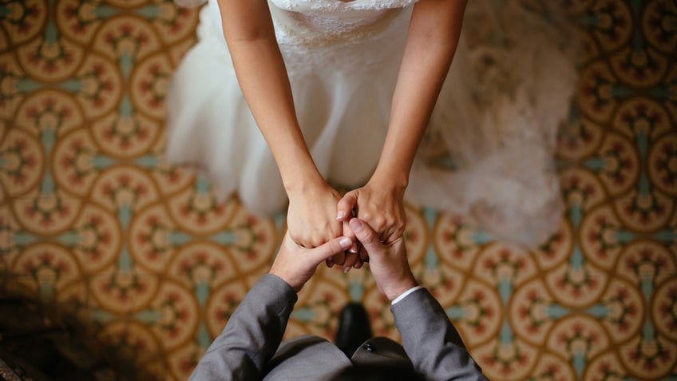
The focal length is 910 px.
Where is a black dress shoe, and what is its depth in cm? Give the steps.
Position in the image: (352, 328)
Endpoints: (348, 358), (357, 303)
Apparent size = sqrt((357 - 348)**2 + (358 - 303)**2) = 56 px
Physical size ~ 16.0 cm
Distance = focal length * physical size / apparent size = 910 * 16.0 / 56 = 260.0 cm
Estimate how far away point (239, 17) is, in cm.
170.2
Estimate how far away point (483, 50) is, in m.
2.69
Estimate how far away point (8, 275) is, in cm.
267.7
